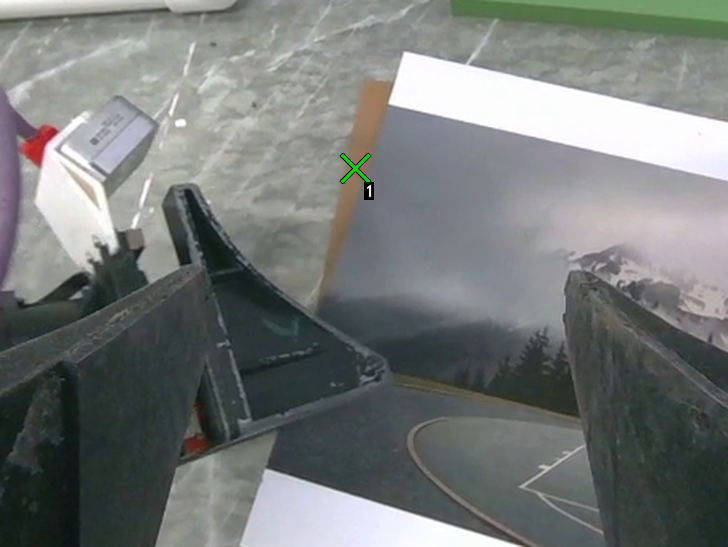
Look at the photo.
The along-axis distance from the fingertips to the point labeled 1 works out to twenty-one centimetres.
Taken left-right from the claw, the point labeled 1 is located three centimetres to the left.
